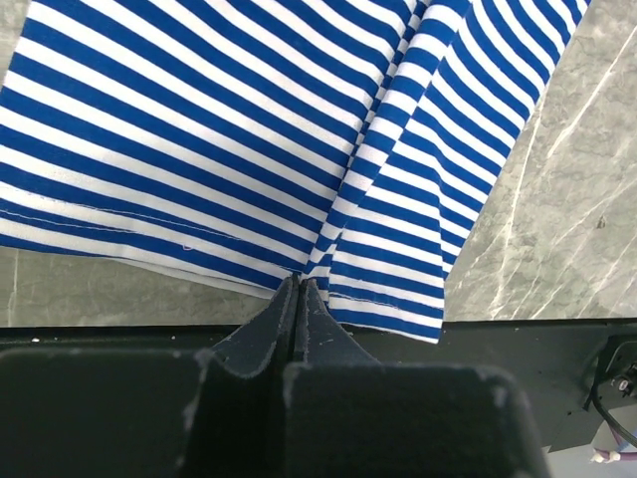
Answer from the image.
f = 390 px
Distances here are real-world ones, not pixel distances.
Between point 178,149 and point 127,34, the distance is 0.04 m.
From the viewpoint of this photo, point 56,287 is 0.14 m away.
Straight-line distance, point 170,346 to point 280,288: 0.06 m.
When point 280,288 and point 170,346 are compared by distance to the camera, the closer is point 280,288.
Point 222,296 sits 0.16 m from the camera.
